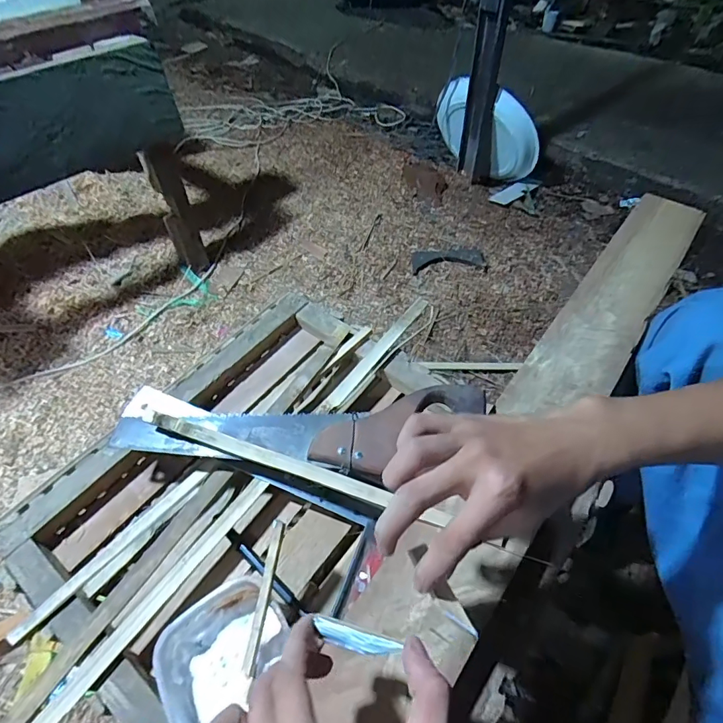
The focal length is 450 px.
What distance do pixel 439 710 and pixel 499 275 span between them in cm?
111.3

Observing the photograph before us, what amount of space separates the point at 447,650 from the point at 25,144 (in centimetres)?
103.4

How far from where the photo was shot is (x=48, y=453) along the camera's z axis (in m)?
0.910

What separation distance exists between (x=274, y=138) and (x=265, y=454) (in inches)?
67.55

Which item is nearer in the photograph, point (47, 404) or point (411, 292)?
point (47, 404)

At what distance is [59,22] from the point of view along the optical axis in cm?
81.7

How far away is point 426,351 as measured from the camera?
1046mm

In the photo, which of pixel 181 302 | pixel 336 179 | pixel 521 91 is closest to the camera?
pixel 181 302

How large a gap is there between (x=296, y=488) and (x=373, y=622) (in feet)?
0.440

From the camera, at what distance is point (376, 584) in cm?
34.6

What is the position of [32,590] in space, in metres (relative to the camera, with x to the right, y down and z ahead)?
(-0.279, 0.195, 0.384)

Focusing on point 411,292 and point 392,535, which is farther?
point 411,292

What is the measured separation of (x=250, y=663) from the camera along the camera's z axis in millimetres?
345

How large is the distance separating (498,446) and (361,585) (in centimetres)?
19.1

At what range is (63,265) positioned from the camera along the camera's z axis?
115.0 centimetres

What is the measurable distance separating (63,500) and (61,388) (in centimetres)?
68.0

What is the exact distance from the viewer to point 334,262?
4.165 feet

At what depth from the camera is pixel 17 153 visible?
2.698 ft

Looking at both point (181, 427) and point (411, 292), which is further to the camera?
point (411, 292)

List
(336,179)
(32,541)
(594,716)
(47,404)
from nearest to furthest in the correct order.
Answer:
(32,541) → (594,716) → (47,404) → (336,179)

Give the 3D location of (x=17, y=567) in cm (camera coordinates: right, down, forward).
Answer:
(-29.8, 17.8, 39.2)

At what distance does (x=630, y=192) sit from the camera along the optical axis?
155.3 cm

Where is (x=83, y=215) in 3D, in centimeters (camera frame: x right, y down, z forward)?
(-78.8, -41.3, 128.1)
